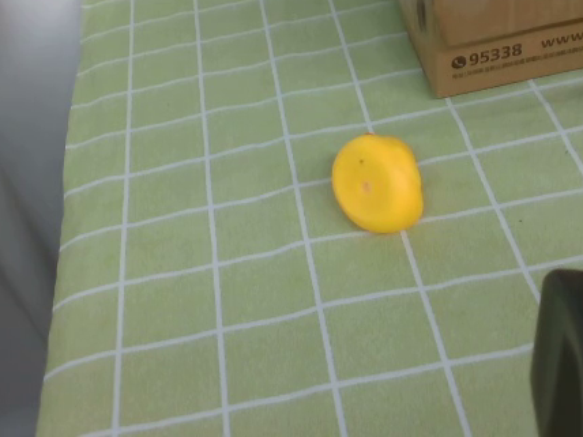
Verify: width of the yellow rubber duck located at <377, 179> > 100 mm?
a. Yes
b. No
b
